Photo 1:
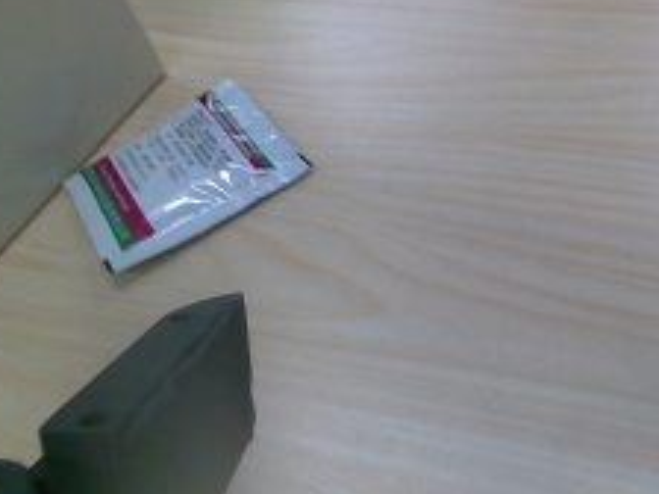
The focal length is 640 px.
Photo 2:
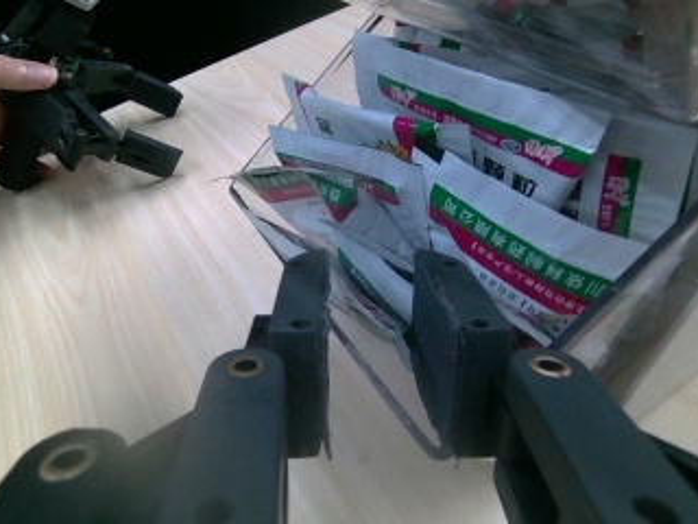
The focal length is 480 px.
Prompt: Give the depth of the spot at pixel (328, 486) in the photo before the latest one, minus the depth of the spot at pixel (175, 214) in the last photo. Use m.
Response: -0.128

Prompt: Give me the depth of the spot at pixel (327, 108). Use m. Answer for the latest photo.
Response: 0.148

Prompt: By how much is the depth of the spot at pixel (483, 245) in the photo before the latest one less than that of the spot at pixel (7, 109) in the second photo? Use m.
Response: 0.111

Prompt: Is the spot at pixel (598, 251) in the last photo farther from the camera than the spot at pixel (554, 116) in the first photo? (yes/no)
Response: no

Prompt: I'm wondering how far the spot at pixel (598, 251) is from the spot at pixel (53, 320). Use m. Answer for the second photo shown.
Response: 0.269

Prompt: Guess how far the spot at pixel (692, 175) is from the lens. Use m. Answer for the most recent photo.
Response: 0.107

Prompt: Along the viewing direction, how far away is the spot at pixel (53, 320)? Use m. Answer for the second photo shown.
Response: 0.257

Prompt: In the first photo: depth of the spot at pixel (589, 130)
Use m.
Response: 0.232

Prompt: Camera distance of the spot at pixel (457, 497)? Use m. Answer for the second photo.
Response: 0.166

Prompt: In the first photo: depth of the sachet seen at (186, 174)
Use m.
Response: 0.264

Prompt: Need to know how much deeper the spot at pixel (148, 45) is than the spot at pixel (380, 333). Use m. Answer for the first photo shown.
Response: 0.109

